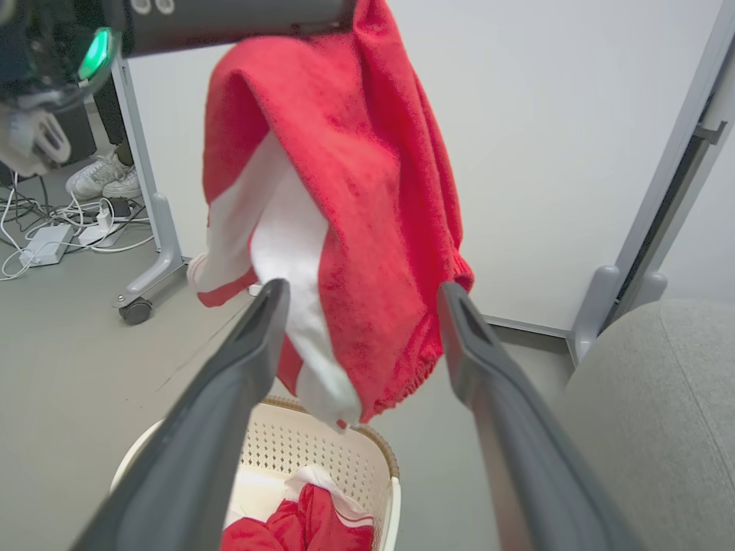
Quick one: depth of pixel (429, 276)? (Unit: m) 0.144 meters.
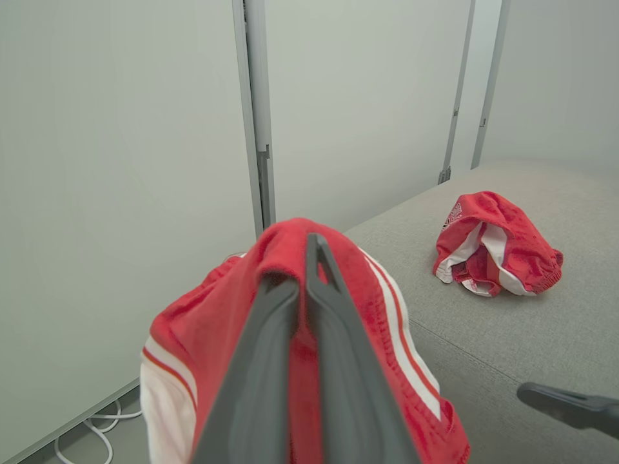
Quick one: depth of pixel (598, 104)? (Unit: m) 0.991 meters.
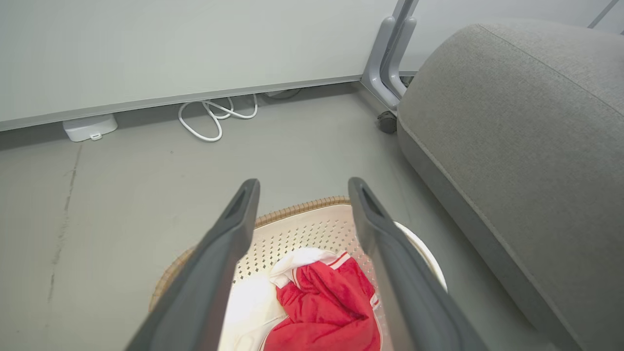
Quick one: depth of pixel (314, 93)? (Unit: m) 0.735 meters.
